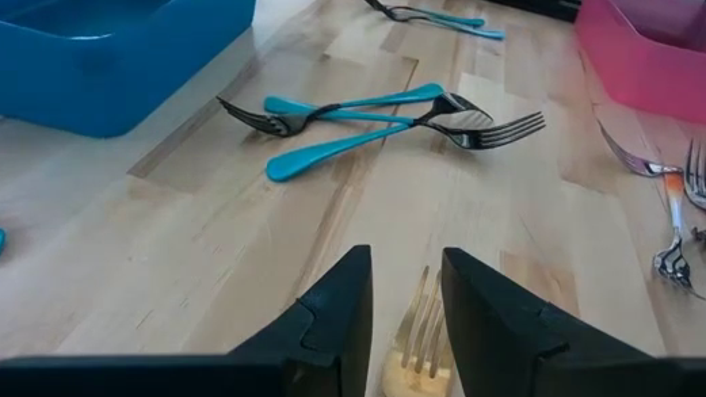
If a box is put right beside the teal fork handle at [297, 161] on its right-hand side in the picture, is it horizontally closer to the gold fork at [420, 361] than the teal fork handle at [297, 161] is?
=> yes
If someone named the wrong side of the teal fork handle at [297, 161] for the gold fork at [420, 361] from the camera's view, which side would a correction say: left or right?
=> right
